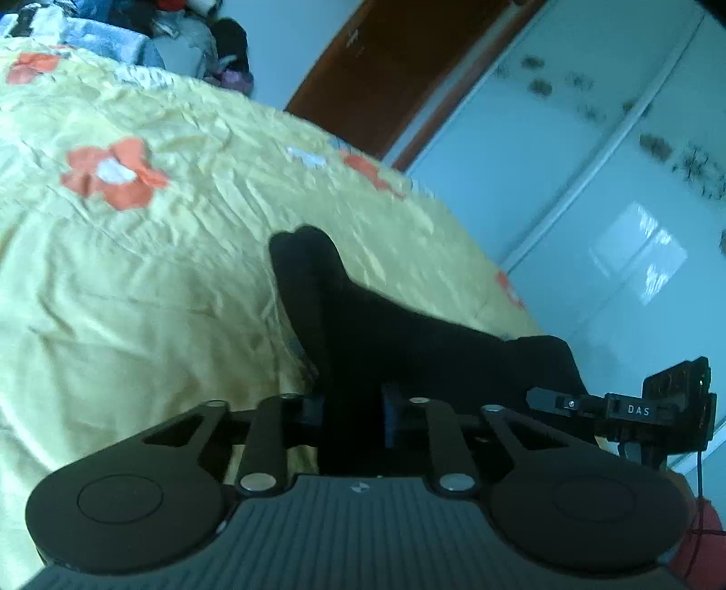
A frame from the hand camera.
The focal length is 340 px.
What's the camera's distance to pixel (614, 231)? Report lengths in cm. 68.2 centimetres
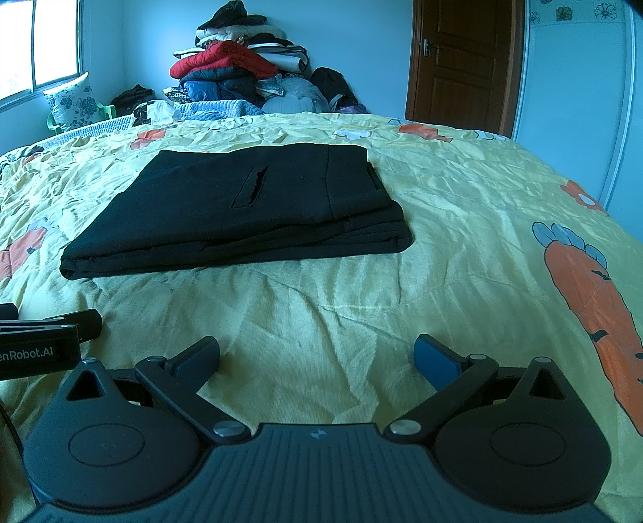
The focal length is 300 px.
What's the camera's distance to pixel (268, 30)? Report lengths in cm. 162.9 centimetres
